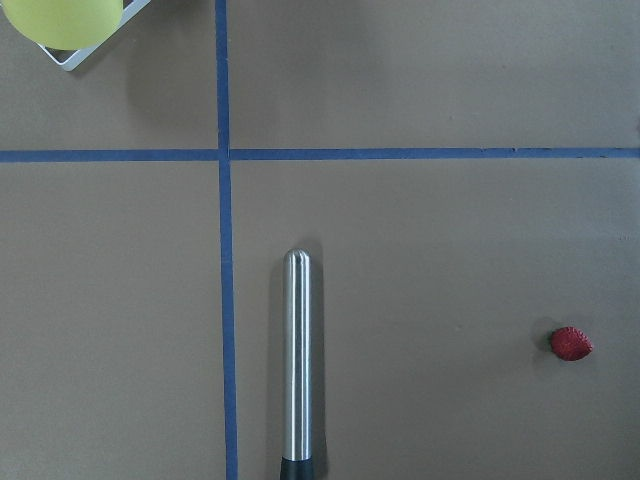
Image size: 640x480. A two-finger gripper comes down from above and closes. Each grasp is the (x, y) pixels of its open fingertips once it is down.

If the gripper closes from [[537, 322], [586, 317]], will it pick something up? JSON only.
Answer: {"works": false, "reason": "slips"}

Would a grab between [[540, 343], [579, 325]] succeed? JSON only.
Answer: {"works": true}

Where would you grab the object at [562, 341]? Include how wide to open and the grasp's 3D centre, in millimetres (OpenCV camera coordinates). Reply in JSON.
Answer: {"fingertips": [[556, 369], [570, 315]], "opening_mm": 51, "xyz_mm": [222, 91, 424]}

